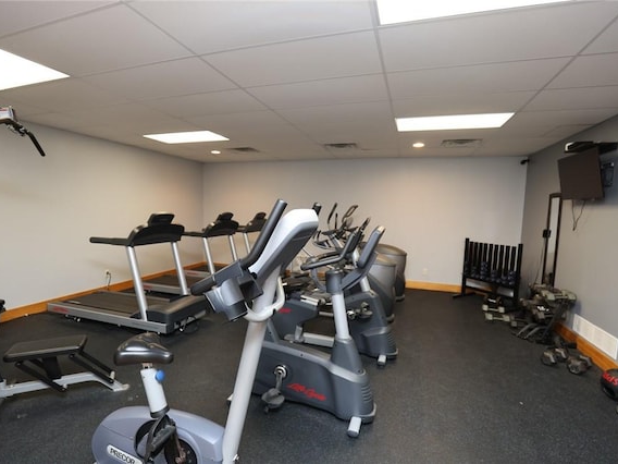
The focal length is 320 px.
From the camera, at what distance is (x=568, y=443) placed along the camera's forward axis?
1991mm

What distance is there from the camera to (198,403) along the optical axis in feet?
7.36

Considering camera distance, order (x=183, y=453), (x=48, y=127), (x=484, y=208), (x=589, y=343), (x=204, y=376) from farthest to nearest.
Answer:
1. (x=484, y=208)
2. (x=48, y=127)
3. (x=589, y=343)
4. (x=204, y=376)
5. (x=183, y=453)

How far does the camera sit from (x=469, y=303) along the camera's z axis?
4919 mm

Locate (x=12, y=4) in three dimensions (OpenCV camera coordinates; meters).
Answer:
(-1.35, -1.03, 1.42)

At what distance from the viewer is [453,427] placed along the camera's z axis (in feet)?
6.92

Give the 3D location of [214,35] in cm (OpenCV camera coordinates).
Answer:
(-50, -104, 167)

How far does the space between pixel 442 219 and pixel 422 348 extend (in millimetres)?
2886

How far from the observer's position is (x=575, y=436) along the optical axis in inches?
81.2

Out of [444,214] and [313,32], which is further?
[444,214]

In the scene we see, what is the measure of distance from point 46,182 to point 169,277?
227cm

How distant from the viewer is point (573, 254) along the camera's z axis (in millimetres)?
3526

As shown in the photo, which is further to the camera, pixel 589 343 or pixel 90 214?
pixel 90 214

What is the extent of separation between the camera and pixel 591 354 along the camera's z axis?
308 cm

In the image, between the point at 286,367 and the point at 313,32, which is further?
the point at 286,367

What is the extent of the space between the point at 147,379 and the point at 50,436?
1.35 m

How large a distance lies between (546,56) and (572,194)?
2122 millimetres

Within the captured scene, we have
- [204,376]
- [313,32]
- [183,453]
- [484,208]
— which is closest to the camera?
[183,453]

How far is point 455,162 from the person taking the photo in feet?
17.8

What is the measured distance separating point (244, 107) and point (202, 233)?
6.85 feet

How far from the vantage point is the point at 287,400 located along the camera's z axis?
2307mm

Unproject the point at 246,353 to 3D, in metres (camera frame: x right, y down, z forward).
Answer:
(-0.26, 0.50, 1.32)

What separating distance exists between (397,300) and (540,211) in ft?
7.50
